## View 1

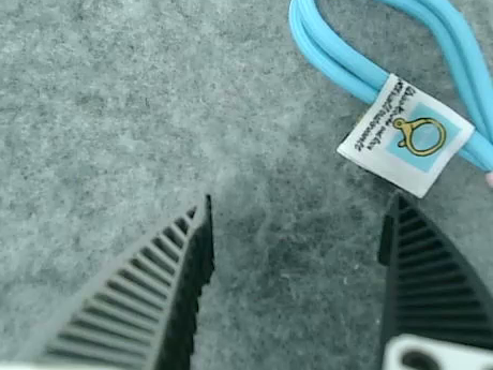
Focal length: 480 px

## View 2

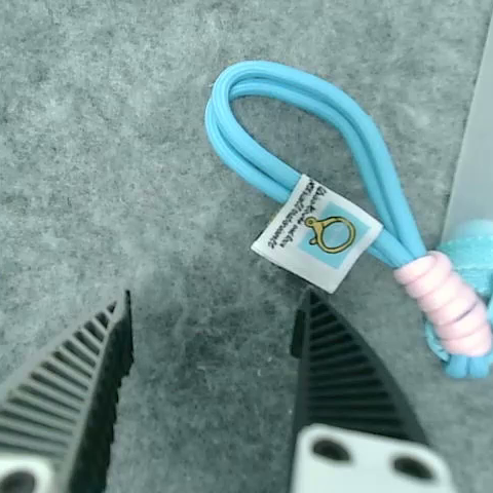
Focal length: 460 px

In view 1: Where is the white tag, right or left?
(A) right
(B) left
A

